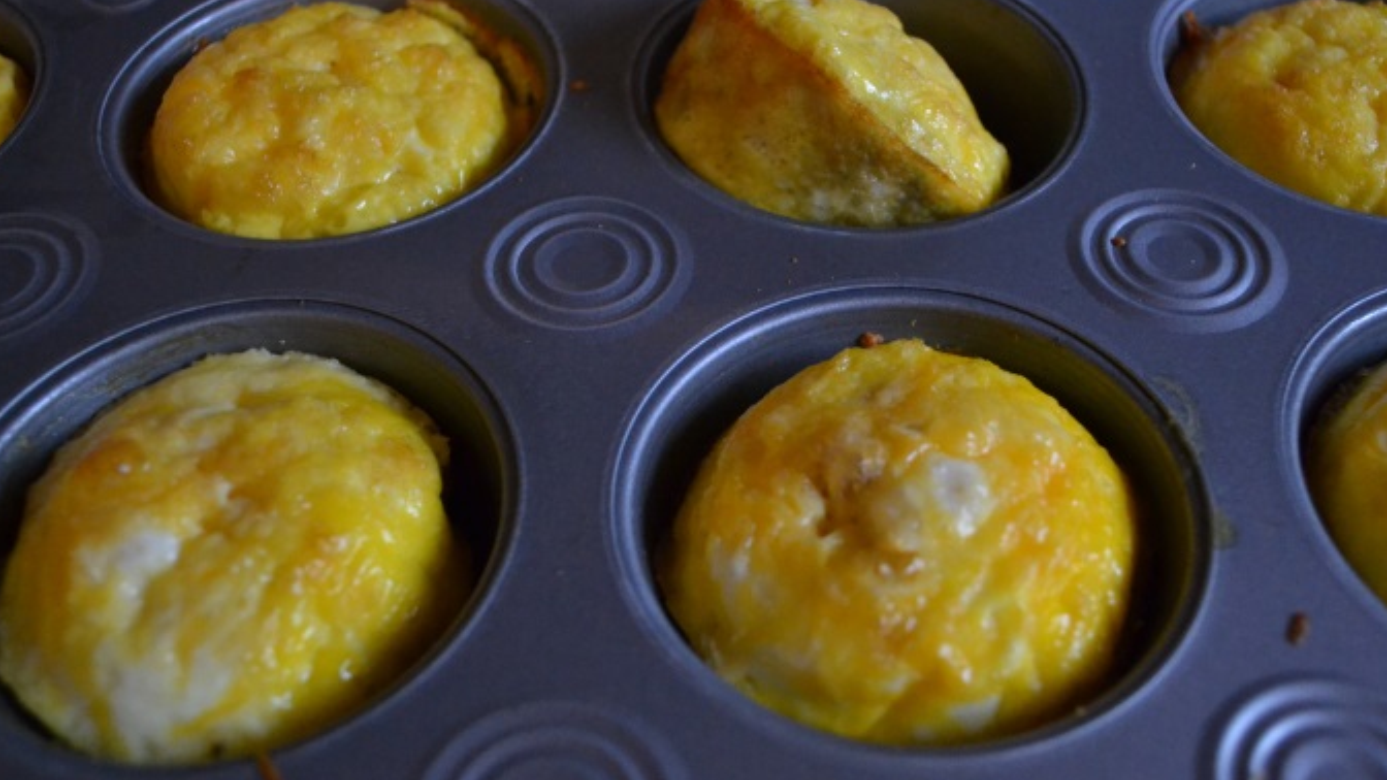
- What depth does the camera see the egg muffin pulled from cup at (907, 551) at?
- ~21.6 centimeters
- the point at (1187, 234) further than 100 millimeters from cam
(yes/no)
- yes
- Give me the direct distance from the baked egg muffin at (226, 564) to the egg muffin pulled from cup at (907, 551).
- ~8.1 centimeters
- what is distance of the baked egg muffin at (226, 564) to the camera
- ~21.6 centimeters
